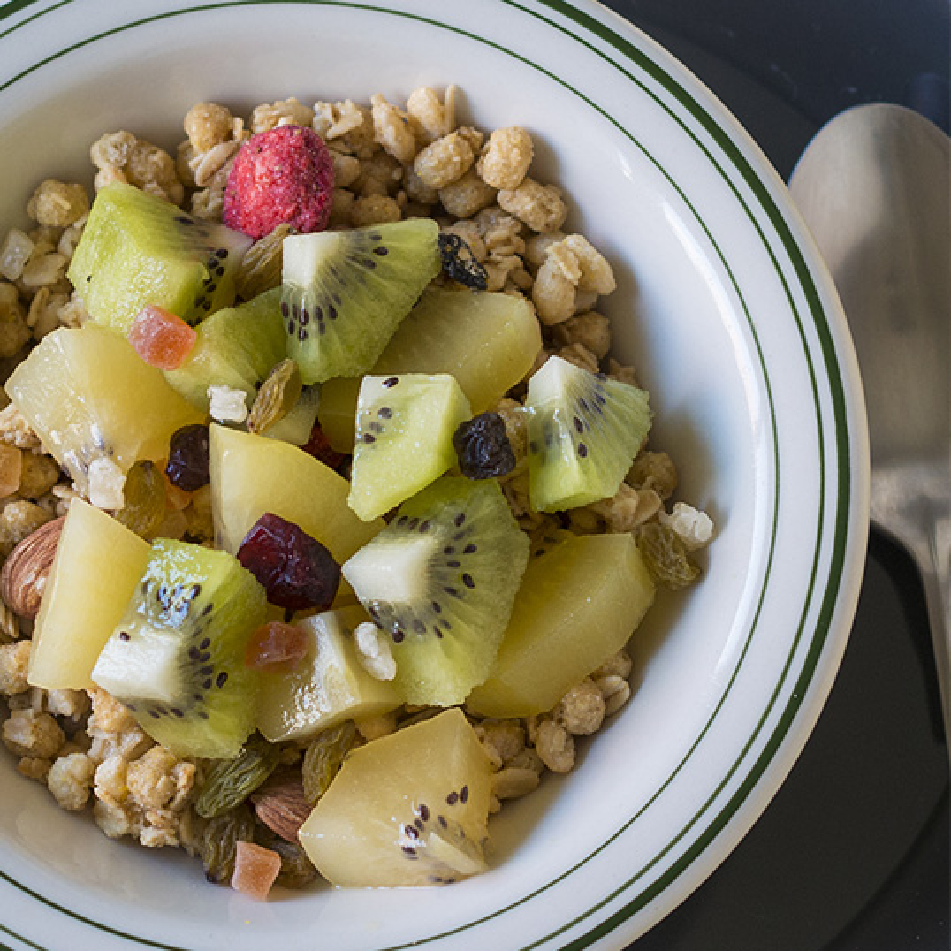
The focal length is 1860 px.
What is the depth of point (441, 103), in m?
0.302
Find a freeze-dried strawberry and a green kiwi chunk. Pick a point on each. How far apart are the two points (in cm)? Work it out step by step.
Freeze-dried strawberry: pixel (280, 182), depth ≈ 29.0 cm
Green kiwi chunk: pixel (442, 585), depth ≈ 27.0 cm
Gap in the image plane ≈ 6.6 cm
Depth gap = 29.0 - 27.0 = 2.0 cm
Straight-line distance = √(gap in the image plane² + depth gap²) = √(6.6² + 2.0²) = 6.9 cm
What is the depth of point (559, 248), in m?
0.297
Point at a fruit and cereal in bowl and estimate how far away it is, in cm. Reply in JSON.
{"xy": [294, 490], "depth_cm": 27.9}
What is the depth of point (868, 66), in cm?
33.7
